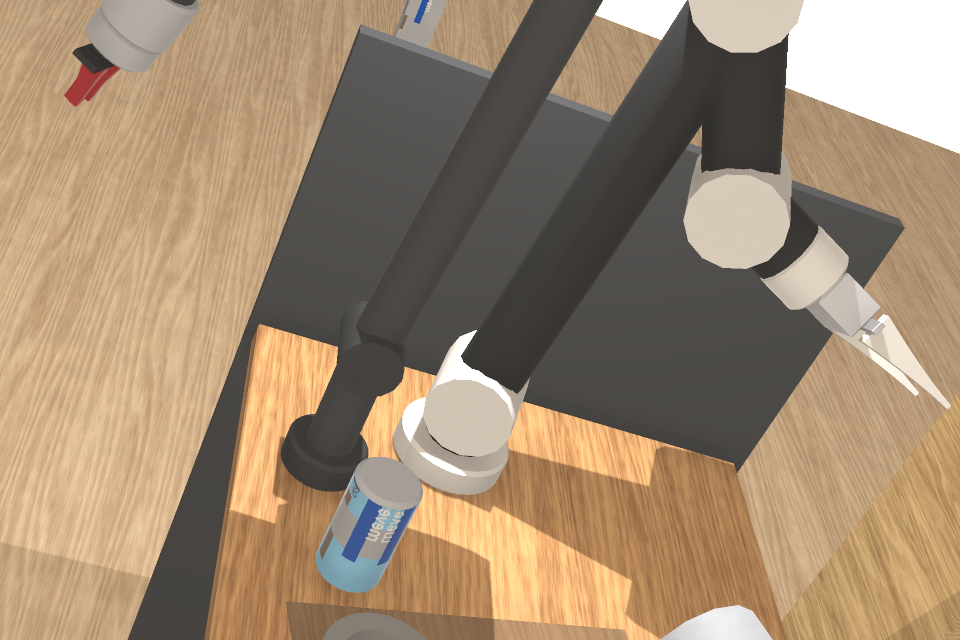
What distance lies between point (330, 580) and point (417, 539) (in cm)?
12.9

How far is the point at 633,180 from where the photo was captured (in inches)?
48.24

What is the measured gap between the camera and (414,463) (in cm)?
141.2

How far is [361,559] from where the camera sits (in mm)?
1222

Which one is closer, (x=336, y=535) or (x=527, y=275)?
(x=336, y=535)

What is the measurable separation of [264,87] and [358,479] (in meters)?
2.840

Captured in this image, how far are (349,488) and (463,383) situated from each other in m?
0.198

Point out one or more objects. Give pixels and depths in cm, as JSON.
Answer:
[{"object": "can", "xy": [368, 524], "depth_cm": 119.9}]

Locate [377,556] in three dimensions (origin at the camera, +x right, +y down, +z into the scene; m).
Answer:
(-0.094, 0.217, 1.224)

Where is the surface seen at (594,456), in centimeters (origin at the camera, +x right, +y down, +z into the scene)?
(13.6, 16.2, 157.7)

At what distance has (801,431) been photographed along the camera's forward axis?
3.525m

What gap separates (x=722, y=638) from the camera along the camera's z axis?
84.3 cm

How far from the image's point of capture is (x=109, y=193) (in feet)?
10.299

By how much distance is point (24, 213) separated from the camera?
2.950 m

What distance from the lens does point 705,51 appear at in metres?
1.153

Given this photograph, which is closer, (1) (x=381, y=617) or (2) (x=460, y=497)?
(1) (x=381, y=617)

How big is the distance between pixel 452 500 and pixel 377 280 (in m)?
0.265

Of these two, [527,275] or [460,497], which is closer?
[527,275]
